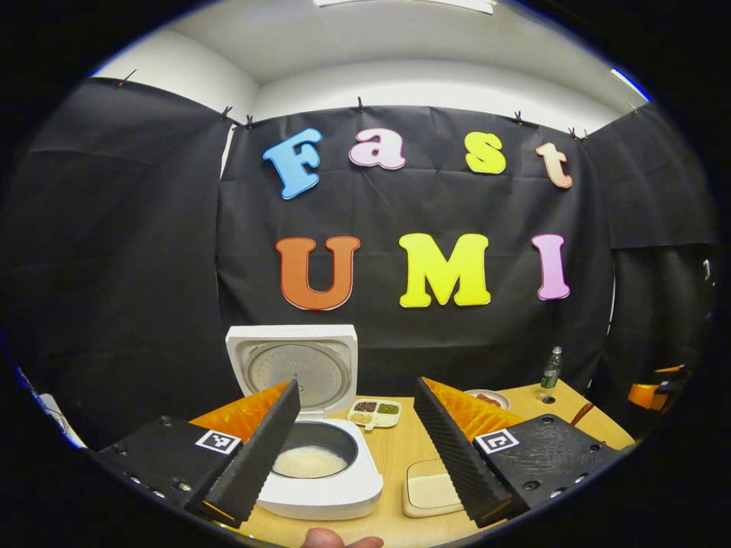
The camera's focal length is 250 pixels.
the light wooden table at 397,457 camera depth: 16 in
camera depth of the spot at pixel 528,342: 31 in
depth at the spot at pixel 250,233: 34 in
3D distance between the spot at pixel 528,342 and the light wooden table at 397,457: 28 in
